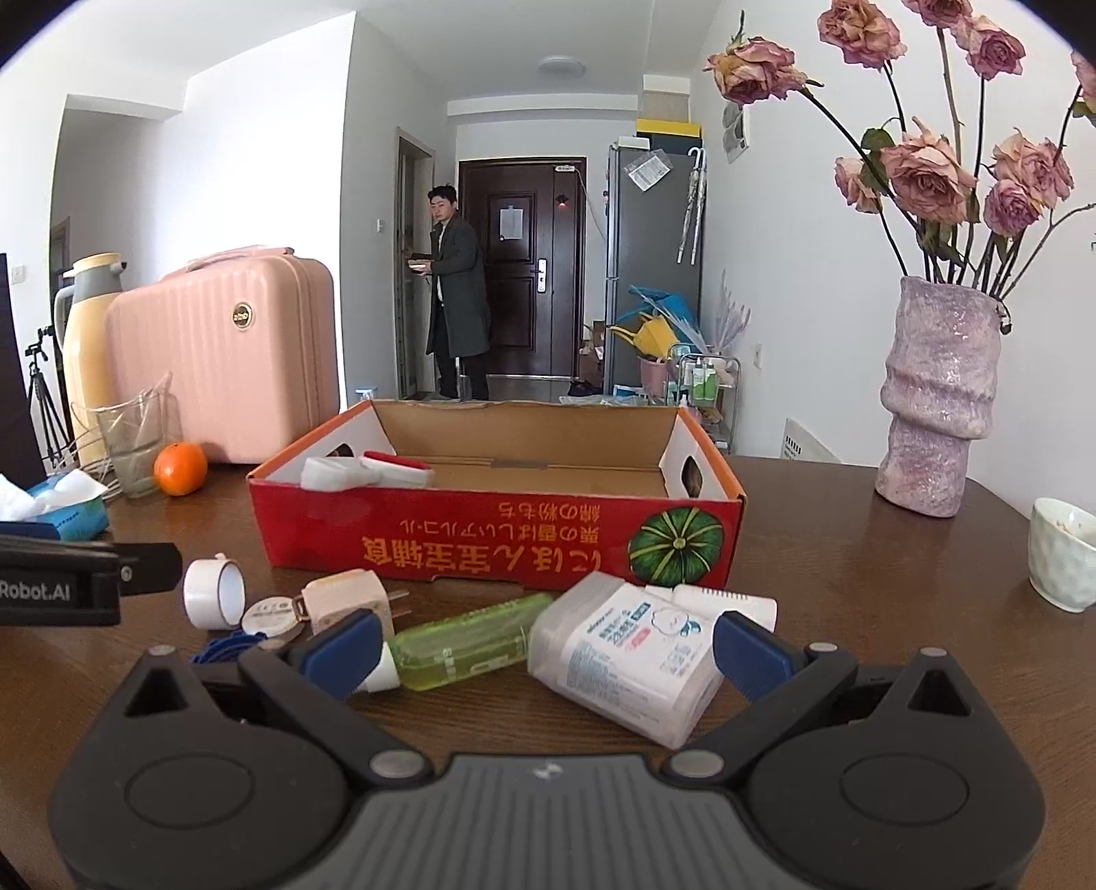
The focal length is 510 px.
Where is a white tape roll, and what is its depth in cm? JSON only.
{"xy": [212, 592], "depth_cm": 24.7}
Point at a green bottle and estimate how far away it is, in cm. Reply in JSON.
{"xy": [466, 647], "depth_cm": 23.8}
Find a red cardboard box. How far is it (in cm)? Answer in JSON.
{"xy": [493, 541], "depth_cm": 31.1}
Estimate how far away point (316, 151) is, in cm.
213.9
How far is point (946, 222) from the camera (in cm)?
24.9
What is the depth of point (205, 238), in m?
2.343
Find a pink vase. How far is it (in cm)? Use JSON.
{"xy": [938, 404], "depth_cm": 38.5}
